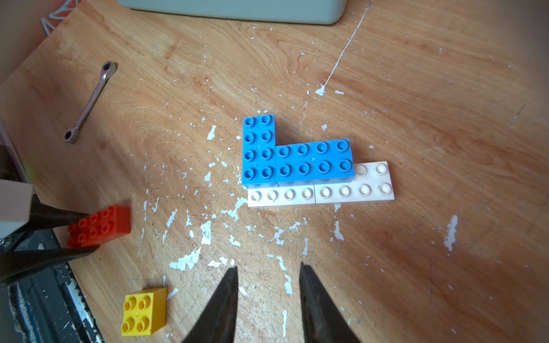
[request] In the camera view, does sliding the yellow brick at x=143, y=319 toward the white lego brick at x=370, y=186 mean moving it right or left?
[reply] right
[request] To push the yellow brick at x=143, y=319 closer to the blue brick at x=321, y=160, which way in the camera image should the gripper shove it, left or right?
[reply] right
